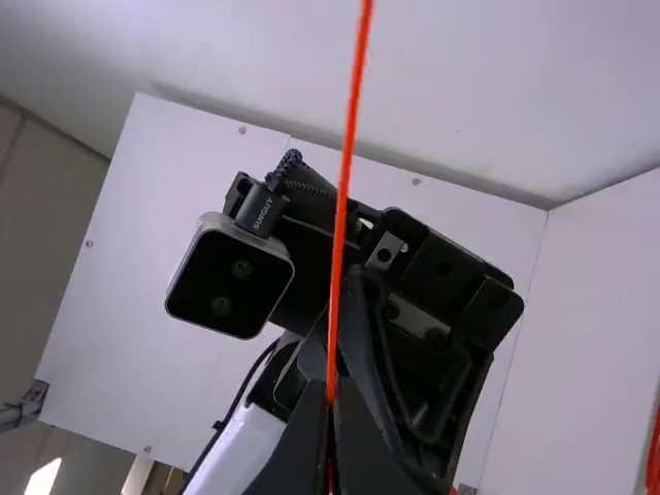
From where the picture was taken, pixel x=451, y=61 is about 55 cm away.
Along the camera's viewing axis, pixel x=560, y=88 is 53 cm out.
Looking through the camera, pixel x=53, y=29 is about 85 cm away.
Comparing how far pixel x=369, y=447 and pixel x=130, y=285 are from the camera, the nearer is pixel x=369, y=447.
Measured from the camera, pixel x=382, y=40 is 55 cm away.
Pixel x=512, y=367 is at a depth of 84 cm.
